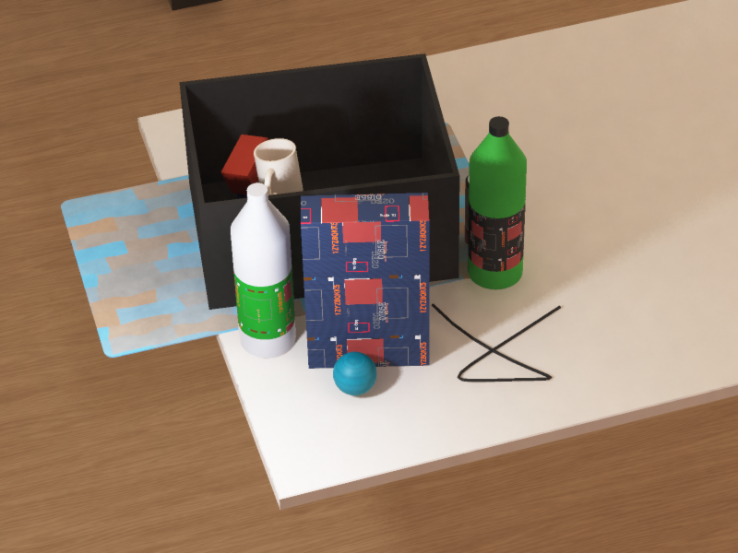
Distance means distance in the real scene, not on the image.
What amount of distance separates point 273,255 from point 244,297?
102 millimetres

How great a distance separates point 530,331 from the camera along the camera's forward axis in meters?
3.664

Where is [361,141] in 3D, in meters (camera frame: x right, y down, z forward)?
(-0.013, -0.224, 3.904)

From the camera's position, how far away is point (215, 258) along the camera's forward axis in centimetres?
363.3

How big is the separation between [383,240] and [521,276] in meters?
0.394

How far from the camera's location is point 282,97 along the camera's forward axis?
3.810 m

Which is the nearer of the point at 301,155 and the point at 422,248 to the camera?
the point at 422,248

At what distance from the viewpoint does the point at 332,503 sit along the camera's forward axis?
14.748 ft

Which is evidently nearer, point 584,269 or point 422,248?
point 422,248

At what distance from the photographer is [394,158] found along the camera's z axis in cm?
394.3

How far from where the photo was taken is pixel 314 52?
5469 mm

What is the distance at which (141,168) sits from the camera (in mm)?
5192

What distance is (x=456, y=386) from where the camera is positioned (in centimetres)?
358.4

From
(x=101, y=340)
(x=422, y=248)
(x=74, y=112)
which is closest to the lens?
(x=422, y=248)

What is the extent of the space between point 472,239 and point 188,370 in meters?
1.219

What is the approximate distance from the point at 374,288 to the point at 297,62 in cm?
202.3

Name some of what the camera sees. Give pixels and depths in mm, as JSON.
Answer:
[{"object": "bottle", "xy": [496, 209], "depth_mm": 3607}, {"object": "block", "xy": [242, 164], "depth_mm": 3699}]

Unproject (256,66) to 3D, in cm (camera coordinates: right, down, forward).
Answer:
(-25.9, -48.5, 543.5)
